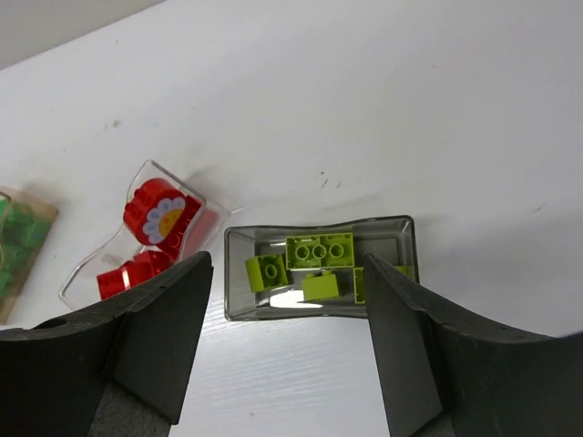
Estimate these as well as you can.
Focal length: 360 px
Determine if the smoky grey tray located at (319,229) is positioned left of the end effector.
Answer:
nope
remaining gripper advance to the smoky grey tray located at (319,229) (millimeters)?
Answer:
Around 130 mm forward.
